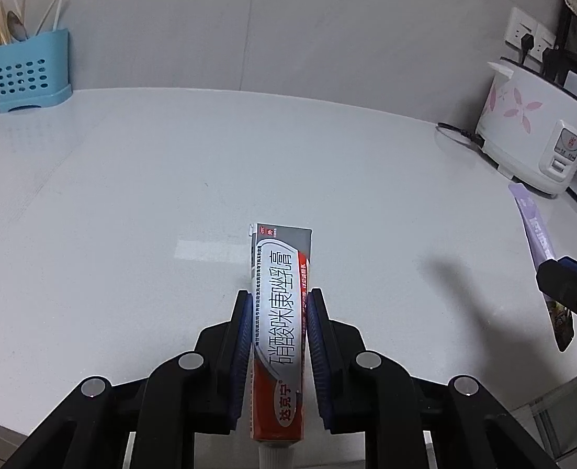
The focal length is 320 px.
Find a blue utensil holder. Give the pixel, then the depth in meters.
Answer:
(31, 71), 0.355 meters

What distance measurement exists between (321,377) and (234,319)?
34 mm

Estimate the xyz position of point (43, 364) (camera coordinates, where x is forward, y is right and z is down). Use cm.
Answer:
(13.4, -14.0, 7.6)

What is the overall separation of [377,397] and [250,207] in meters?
0.224

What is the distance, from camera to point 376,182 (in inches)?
13.75

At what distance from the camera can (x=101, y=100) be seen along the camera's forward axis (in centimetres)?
43.3

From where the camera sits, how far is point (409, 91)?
550 mm

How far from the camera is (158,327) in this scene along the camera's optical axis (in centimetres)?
17.4

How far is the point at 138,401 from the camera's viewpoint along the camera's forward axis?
0.068 m

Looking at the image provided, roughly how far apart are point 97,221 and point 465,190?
1.408 feet

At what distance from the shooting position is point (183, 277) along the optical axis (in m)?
0.207

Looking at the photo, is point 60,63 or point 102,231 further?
point 60,63

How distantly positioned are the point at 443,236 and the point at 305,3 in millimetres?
422

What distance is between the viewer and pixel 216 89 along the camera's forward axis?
0.516 meters

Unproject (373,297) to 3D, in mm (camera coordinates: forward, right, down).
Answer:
(221, 61, 45)

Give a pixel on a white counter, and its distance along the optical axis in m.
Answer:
(98, 207), 0.242 m

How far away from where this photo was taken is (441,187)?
0.377m

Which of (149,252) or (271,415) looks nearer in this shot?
(271,415)

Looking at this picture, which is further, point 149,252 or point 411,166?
point 411,166

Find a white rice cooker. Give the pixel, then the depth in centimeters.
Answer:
(537, 128), 38.6 centimeters
